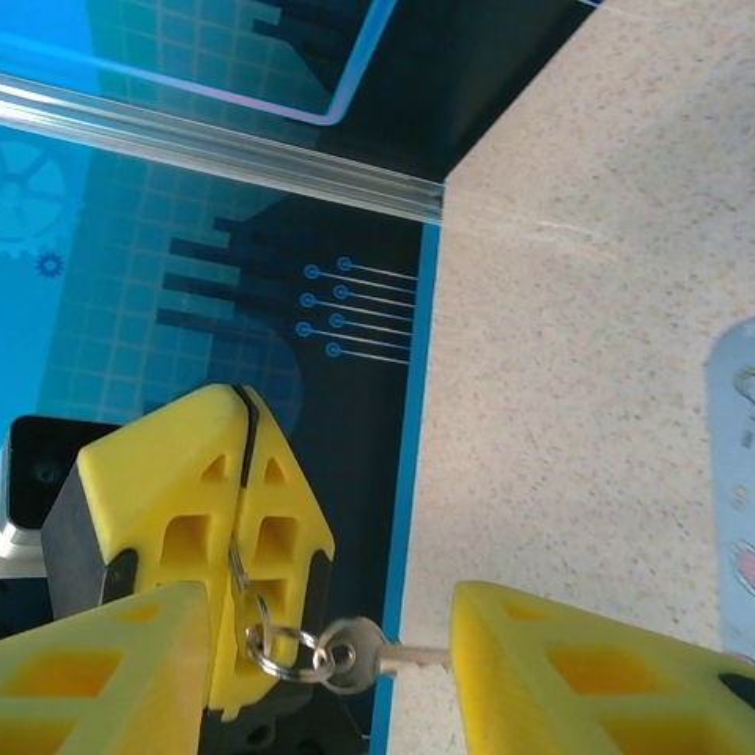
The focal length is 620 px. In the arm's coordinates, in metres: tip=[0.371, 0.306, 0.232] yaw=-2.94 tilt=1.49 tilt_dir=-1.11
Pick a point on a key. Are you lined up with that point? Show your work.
Key: pixel (368, 655)
Spot straight below the gripper: right of the picture
Offset right in the picture ≈ -0.031 m
Offset up in the picture ≈ 0.008 m
Picture right, in the arm's axes = (cos(yaw), sin(yaw)) = (cos(-2.94), sin(-2.94)) = (-0.980, -0.200)
Picture up, in the arm's axes = (-sin(yaw), cos(yaw)) = (0.200, -0.980)
Move = offset right × picture right + offset up × picture up = -0.031 × (-0.980, -0.200) + 0.008 × (0.200, -0.980) = (0.032, -0.002) m
Goal = tip + move = (0.371, 0.306) + (0.032, -0.002) = (0.403, 0.304) m
Distance to move = √(0.032² + (-0.002)²) = 0.032 m
Lined up (within 0.02 m)? 0.032 ≥ 0.02, so no
